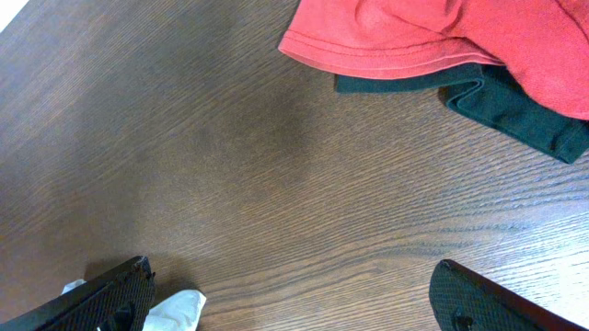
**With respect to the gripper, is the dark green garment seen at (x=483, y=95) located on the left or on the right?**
right

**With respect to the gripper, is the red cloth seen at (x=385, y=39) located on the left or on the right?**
right

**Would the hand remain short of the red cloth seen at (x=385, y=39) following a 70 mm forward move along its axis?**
Yes.

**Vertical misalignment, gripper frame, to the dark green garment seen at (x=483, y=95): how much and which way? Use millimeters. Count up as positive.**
+33

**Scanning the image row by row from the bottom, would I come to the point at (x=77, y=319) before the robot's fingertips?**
Yes.

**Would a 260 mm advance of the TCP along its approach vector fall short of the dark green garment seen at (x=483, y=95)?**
No.

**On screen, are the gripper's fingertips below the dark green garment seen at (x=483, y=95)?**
Yes.

